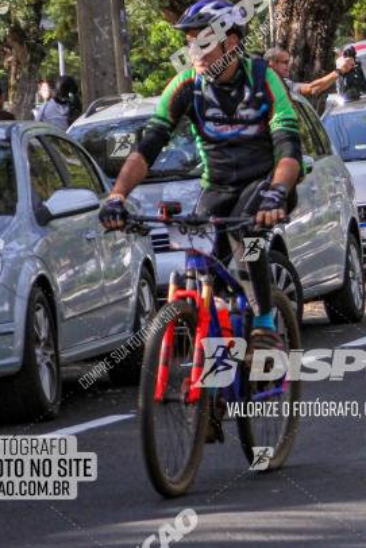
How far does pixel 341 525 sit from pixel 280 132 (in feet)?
6.65

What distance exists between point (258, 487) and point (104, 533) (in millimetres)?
1205

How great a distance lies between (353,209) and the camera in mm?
17128

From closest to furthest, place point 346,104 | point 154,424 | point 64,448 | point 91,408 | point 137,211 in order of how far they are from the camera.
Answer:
point 154,424 < point 64,448 < point 91,408 < point 137,211 < point 346,104

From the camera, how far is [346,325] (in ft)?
53.8

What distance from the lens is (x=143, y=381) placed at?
8.39 metres

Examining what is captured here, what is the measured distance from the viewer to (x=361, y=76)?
29.6 meters

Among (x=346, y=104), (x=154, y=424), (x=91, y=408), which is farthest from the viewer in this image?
(x=346, y=104)

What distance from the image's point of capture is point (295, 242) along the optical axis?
15.3 m

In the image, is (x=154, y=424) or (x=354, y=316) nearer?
(x=154, y=424)

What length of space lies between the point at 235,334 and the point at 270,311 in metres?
0.27

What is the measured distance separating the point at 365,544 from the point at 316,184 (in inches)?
354

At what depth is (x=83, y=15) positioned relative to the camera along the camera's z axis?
71.0ft

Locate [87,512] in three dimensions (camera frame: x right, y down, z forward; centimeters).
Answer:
(-37, 93, 844)

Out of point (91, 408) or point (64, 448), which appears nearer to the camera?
point (64, 448)

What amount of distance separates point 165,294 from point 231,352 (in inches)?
276

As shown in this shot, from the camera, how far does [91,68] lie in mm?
21750

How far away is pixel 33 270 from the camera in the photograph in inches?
450

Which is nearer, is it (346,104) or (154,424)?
(154,424)

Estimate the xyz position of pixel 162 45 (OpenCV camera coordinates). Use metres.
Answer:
(-0.56, -6.31, 59.36)

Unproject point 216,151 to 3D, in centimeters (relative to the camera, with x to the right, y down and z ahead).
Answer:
(15, -53, 932)

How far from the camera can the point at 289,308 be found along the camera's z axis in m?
9.47

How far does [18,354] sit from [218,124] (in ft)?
7.41
